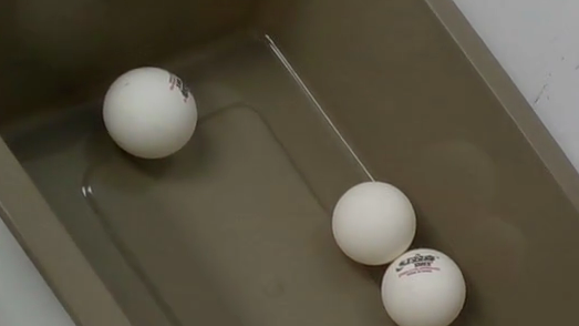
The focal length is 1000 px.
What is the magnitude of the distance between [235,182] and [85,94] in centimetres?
7.8

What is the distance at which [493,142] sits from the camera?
18.05 inches

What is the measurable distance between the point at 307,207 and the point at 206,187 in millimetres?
51

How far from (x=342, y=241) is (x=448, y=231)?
5.7cm

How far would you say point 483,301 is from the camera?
49.3 cm

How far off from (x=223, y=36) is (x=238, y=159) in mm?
67

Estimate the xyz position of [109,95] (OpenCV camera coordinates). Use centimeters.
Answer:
(-7.8, -2.9, 45.6)

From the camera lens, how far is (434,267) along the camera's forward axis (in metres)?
0.46

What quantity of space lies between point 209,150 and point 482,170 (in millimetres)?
131

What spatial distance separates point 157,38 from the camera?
485mm

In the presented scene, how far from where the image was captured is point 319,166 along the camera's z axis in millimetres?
510

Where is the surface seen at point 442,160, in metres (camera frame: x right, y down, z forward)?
(0.074, -0.002, 0.483)

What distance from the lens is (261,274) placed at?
1.538 ft

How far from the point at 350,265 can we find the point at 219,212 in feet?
0.23

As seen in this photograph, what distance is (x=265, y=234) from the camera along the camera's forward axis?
47.9 centimetres

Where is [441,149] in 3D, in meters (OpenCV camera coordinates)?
(0.073, -0.007, 0.482)

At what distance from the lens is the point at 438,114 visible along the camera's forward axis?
0.48 m

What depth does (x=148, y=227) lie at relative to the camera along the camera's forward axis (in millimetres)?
459
